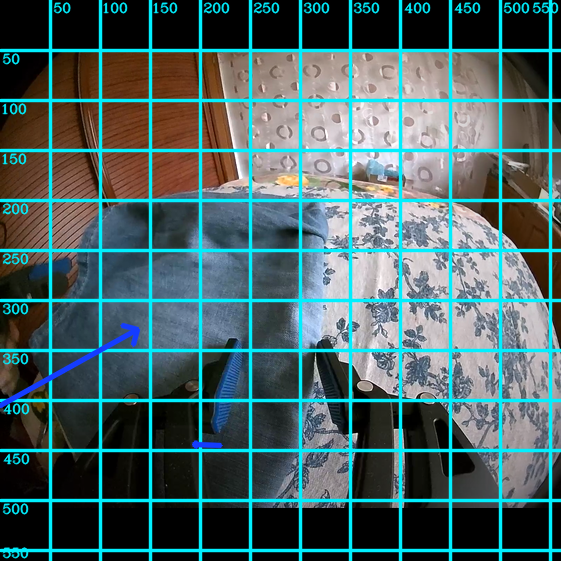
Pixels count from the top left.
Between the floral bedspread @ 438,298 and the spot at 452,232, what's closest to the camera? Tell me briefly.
Should be the floral bedspread @ 438,298.
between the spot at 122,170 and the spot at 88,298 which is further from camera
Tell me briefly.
The spot at 122,170, it's more distant.
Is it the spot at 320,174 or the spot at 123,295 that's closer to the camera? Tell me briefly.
The nearer one is the spot at 123,295.
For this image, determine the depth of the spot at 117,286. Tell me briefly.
15.4 centimetres, roughly.
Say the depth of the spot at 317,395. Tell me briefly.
Roughly 10.4 centimetres.
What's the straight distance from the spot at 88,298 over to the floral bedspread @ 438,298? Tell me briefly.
28.1 centimetres
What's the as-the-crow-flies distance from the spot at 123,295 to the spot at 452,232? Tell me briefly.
About 32.3 centimetres.
